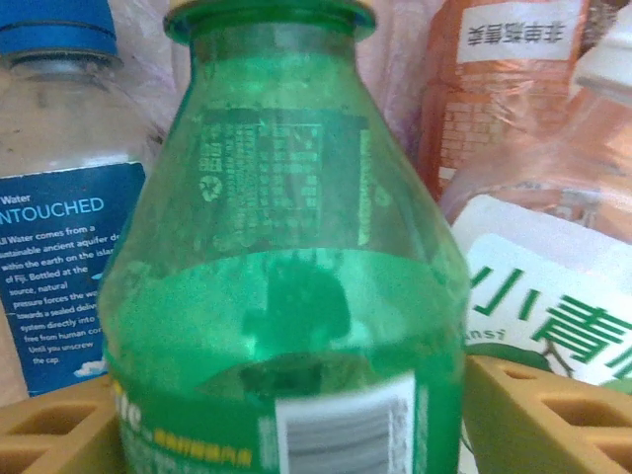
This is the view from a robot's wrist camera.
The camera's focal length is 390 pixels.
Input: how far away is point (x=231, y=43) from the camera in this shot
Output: 6.6 cm
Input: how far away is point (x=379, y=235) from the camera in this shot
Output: 6.5 cm
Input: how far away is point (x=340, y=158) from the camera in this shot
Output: 6.5 cm
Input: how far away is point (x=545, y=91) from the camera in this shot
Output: 15.9 cm
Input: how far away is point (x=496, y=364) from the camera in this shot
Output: 8.3 cm
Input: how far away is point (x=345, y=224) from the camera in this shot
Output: 6.2 cm
